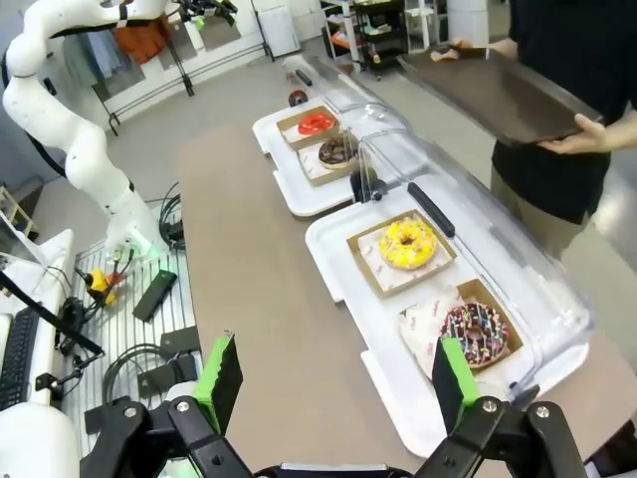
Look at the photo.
Q: Checking: how far is pixel (527, 48) from my camera right now in m? Tell me briefly.
A: Approximately 0.579 metres.
Q: what depth is pixel (121, 297) at
[m] Tell me briefly.
A: I'd estimate 0.908 metres.
Q: Depth order question: does pixel (126, 149) come after pixel (545, 220) going away from the camera? (yes/no)
A: Yes.
Q: whats closer to the camera pixel (616, 388) or pixel (561, 183)
Tell me briefly.
A: Pixel (616, 388) is nearer the lens.
Q: Looking at this photo, what's the depth of pixel (403, 312) in m? Tell me briefly.
A: It's about 0.501 metres away.
